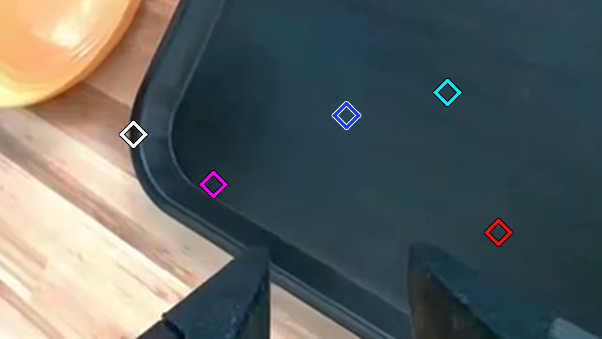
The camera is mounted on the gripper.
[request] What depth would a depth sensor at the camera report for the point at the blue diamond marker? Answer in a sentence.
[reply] The distance between the lens and the point at the blue diamond marker is 36.9 cm.
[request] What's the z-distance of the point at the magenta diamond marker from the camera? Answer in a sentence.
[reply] The point at the magenta diamond marker appears at a camera distance of 40.0 cm.
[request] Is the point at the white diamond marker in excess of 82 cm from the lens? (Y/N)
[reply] N
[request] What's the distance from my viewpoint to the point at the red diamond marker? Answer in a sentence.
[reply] The point at the red diamond marker lies at roughly 32.4 cm from the camera.
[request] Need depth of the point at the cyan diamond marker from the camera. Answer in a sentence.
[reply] The point at the cyan diamond marker is at a depth of 34.5 cm.
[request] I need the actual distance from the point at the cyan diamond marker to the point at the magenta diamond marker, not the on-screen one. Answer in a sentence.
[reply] The actual distance between the point at the cyan diamond marker and the point at the magenta diamond marker is close to 16.6 cm.
